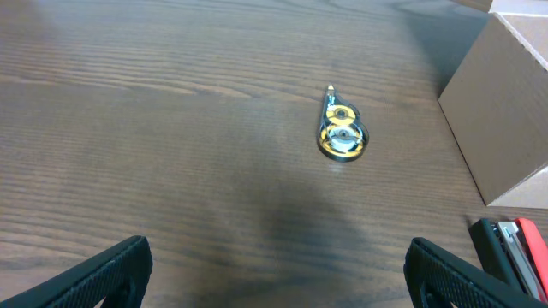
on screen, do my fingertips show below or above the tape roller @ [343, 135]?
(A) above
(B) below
B
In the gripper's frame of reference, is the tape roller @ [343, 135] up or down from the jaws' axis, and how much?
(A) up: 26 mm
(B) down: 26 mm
B
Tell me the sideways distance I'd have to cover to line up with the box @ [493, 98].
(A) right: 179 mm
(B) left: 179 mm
A
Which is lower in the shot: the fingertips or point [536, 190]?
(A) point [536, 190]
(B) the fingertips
B
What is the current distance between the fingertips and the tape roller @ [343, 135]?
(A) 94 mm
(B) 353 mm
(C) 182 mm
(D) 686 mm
C
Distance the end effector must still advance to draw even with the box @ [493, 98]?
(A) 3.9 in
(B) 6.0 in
B
